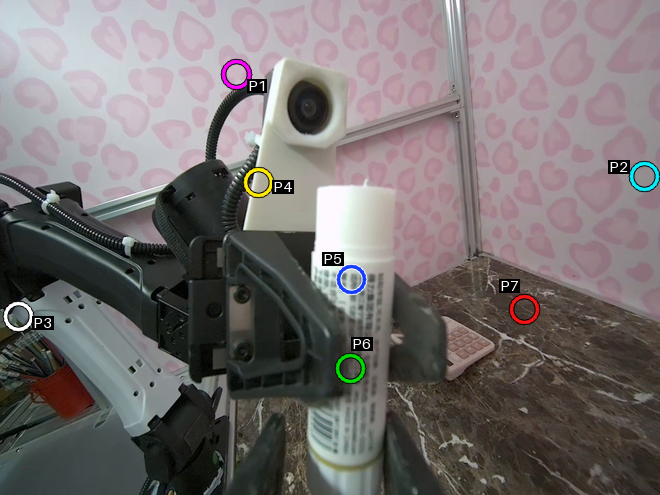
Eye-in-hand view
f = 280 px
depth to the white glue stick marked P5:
7.4 cm.
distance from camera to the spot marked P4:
14.3 cm.
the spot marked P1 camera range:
58.6 cm.
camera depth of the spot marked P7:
55.5 cm.
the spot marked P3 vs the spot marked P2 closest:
The spot marked P3.
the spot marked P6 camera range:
7.7 cm.
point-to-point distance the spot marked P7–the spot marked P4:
61.1 cm.
